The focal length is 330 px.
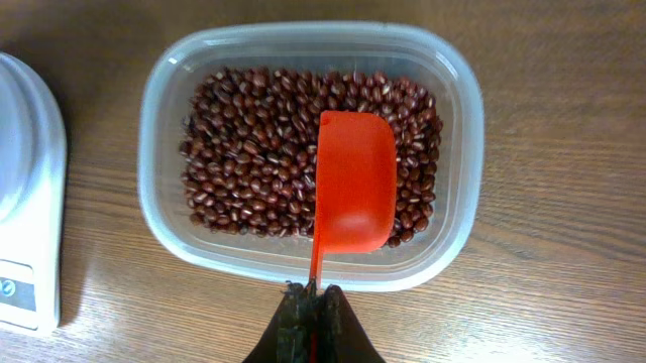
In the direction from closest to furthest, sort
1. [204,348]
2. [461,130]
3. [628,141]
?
[461,130], [628,141], [204,348]

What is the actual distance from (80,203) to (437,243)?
277mm

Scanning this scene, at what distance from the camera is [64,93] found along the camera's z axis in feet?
0.880

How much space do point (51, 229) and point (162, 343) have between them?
0.123 meters

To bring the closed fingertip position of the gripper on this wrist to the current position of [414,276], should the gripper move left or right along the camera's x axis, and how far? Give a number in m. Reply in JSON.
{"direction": "right", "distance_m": 0.040}

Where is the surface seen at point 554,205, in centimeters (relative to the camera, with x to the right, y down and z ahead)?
(13.9, 1.4, 19.2)

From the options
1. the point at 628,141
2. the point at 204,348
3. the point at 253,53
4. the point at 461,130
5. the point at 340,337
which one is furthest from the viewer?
the point at 204,348

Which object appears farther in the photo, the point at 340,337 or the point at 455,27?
the point at 455,27

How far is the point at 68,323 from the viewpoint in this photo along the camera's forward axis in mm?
270

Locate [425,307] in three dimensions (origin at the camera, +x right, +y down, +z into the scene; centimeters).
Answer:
(6.7, 8.0, 20.8)

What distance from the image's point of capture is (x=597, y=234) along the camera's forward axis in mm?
187

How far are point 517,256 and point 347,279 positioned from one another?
0.119 m

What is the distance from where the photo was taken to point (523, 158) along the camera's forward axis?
19.5cm

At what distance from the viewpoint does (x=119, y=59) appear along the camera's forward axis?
256 mm

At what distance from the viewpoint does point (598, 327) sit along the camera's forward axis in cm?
18.8

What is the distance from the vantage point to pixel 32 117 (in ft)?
0.785

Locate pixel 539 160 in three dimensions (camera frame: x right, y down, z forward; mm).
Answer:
(131, -12, 193)

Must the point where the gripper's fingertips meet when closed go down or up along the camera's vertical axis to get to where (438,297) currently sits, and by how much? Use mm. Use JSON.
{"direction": "down", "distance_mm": 39}

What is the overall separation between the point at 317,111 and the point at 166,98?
78 mm

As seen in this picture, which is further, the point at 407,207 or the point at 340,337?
the point at 407,207

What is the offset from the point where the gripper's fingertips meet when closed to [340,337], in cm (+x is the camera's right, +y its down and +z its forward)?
(0.4, -0.5, -3.2)

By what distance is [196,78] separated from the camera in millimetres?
172

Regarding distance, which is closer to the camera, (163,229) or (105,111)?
(163,229)

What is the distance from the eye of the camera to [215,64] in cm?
17.0

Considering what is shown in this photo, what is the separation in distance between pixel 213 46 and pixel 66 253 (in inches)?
9.07

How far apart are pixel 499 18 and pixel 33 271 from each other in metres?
0.374

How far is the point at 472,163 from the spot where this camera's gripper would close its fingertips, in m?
0.083
